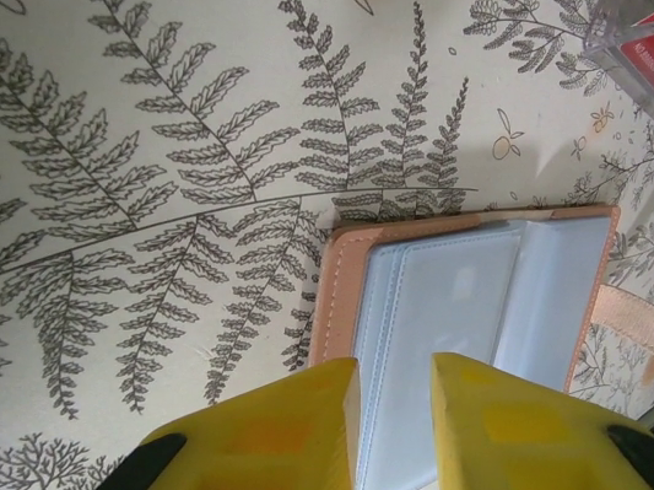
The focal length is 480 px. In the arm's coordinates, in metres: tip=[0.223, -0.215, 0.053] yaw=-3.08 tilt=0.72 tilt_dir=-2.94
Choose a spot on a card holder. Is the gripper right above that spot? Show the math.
Card holder: pixel (340, 278)
Spot straight below the gripper: (293, 299)
Gap right in the picture ~ 0.009 m
Gap up in the picture ~ 0.004 m
Picture right, in the arm's axes = (cos(yaw), sin(yaw)) = (cos(-3.08), sin(-3.08)) = (-0.998, -0.062)
Picture up, in the arm's axes = (-sin(yaw), cos(yaw)) = (0.062, -0.998)
Move = gap right * picture right + gap up * picture up = 0.009 * (-0.998, -0.062) + 0.004 * (0.062, -0.998) = (-0.009, -0.005) m
Goal = tip + move = (0.223, -0.215) + (-0.009, -0.005) = (0.214, -0.220) m
Distance to move = sqrt((-0.009)**2 + (-0.005)**2) = 0.010 m
Lined up (within 0.02 m)? 0.010 < 0.02, so yes
